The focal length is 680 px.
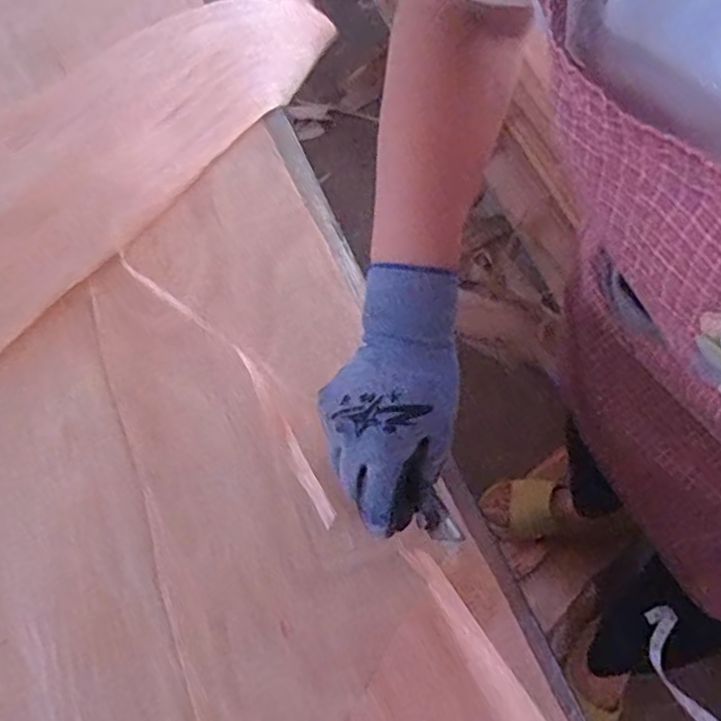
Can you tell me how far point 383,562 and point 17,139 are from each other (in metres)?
0.542

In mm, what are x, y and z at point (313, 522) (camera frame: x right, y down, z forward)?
(-33, 112, 469)

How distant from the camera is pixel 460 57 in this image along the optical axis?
40.6 centimetres

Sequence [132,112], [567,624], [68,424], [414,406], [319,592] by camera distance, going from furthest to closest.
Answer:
[567,624] → [132,112] → [68,424] → [319,592] → [414,406]

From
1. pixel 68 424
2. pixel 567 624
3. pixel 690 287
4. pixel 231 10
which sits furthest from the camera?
pixel 567 624

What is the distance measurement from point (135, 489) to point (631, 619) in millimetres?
865

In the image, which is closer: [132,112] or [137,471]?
[137,471]

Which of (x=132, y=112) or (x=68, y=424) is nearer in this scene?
(x=68, y=424)

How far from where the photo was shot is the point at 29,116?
2.239 ft

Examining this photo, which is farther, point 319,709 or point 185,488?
point 185,488

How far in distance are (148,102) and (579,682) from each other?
0.980m

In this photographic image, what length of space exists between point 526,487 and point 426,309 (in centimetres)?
87.7

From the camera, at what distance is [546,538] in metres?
1.151

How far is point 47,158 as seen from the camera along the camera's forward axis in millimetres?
640

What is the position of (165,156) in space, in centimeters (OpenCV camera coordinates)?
(-18.5, -19.3, 64.1)

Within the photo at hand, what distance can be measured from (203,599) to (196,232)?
12.26 inches

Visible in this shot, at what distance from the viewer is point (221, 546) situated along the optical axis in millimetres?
463

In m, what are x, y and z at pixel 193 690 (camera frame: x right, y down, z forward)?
(-0.105, 0.208, 0.425)

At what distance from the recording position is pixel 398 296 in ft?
1.386

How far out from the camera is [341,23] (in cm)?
173.4

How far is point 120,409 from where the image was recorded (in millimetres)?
517

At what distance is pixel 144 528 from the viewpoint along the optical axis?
47.1 cm

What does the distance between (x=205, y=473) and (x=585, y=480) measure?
0.763m
